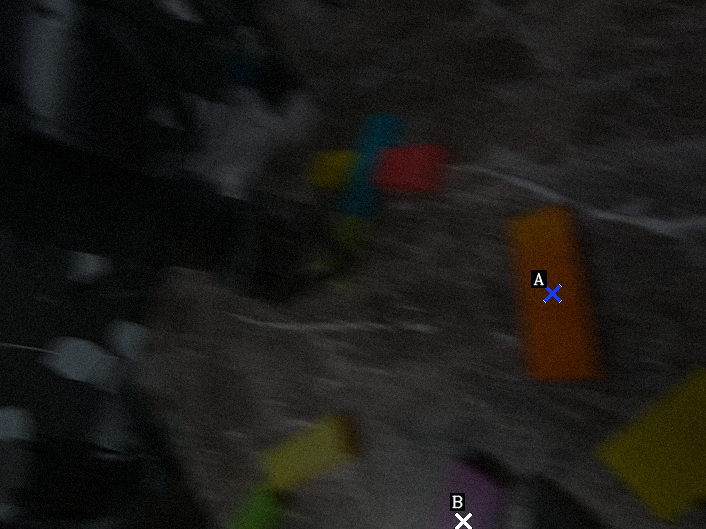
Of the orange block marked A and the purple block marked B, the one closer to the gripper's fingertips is the purple block.
